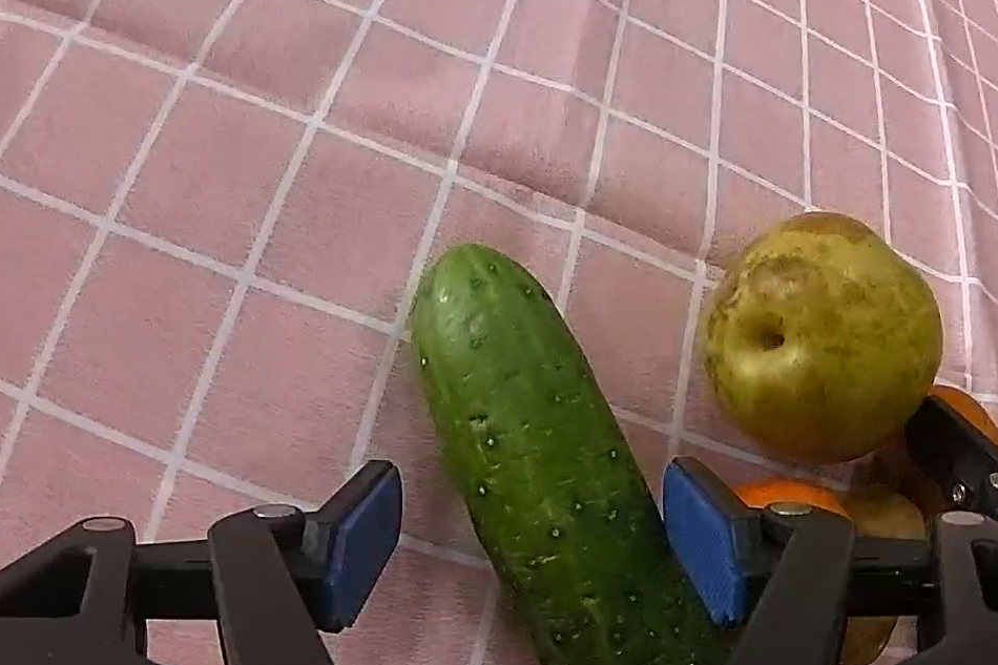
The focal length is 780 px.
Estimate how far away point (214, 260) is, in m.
0.18
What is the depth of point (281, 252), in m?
0.18
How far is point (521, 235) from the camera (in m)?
0.21
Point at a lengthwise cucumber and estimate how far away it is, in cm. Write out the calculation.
Location: (527, 429)
Edge pixels: (471, 518), (625, 440)
Size in pixels = √((625 − 471)² + (518 − 440)²) = 173 px
Real size ≈ 3.6 cm
Depth = focal length × real size ÷ size in pixels = 780 × 3.6 ÷ 173 = 16.2 cm
